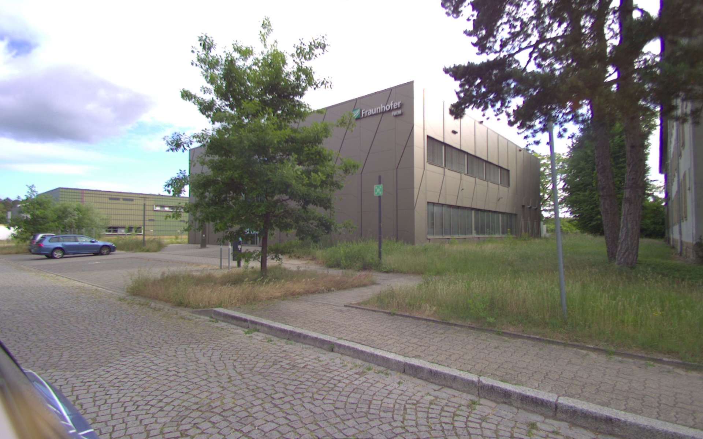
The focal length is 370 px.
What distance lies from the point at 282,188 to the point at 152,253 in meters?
22.4

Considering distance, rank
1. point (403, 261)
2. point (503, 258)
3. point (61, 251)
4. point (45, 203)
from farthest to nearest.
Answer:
point (45, 203)
point (61, 251)
point (503, 258)
point (403, 261)

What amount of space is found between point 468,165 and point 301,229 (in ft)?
70.4

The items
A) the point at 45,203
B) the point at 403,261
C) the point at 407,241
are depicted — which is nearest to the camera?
the point at 403,261

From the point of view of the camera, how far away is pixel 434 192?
908 inches

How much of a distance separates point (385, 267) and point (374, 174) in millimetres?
10714

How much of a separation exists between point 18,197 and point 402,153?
32.2 meters

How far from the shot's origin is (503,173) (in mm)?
34045

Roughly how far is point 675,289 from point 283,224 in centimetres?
822

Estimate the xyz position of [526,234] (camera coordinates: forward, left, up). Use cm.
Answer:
(3480, -1720, -149)

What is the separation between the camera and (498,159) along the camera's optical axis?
32483 mm

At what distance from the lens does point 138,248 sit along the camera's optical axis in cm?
2934

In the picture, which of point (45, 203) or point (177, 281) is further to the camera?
point (45, 203)

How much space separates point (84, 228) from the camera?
6364 centimetres

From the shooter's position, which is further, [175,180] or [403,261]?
[403,261]

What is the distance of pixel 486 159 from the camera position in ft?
99.7

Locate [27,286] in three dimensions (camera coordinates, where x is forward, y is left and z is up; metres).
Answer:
(10.78, 9.41, -1.96)

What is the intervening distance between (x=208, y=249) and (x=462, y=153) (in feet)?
70.2

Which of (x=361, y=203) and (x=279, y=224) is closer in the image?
(x=279, y=224)

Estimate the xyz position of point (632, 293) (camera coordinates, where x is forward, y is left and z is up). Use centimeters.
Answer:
(594, -465, -119)

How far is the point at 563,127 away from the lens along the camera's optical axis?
8.62 metres

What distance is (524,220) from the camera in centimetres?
3887

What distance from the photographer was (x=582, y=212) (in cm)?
4291
